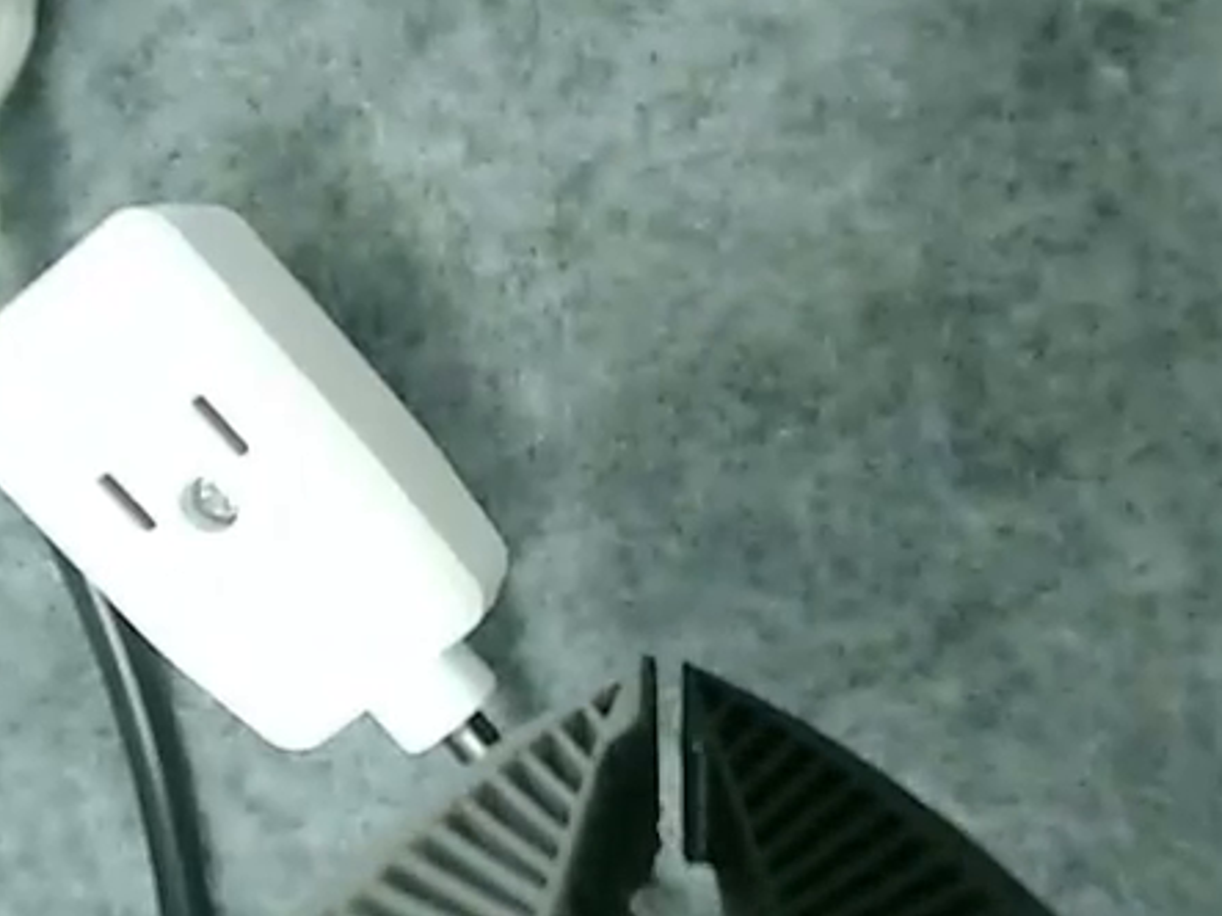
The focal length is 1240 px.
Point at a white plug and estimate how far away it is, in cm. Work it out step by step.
Pixel: (169, 406)
Opposite edges: (48, 272), (451, 729)
Span in pixels = √((451 - 48)² + (729 - 272)²) = 609 px
Actual span ≈ 5.6 cm
Depth = focal length · actual span / span in pixels = 1240 · 5.6 / 609 = 11.4 cm
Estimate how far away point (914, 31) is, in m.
0.130
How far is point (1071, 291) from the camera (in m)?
0.131
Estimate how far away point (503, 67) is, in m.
0.135
